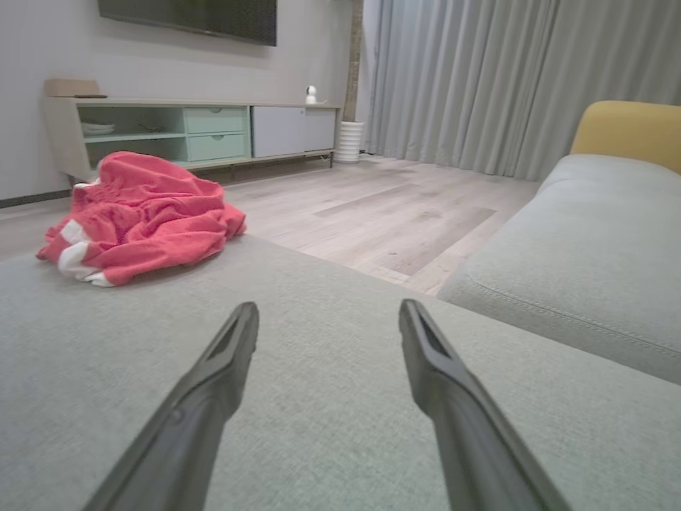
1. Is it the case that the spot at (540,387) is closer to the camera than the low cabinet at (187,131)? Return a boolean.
true
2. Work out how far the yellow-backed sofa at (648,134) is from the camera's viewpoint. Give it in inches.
83.7 inches
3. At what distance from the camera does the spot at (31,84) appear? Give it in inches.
63.8 inches
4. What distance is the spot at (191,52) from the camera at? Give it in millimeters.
2211 millimeters
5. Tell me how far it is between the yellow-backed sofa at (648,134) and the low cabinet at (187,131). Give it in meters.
2.676 meters
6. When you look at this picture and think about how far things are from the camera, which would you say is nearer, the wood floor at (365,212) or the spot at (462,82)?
the wood floor at (365,212)
